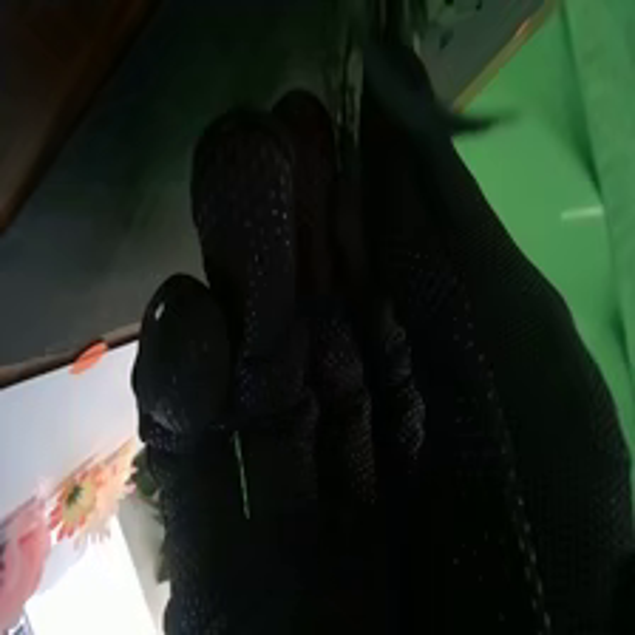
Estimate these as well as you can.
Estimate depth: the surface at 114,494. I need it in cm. Roughly 31.6 centimeters from the viewpoint.
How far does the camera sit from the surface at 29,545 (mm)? 208 millimeters or so.
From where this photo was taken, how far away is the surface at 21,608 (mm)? Around 202 millimeters.
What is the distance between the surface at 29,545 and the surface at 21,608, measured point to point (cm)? I'd say 2.0 centimeters.
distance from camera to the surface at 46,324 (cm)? The camera is 9.9 centimeters from the surface at 46,324.
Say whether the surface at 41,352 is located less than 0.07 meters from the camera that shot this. no
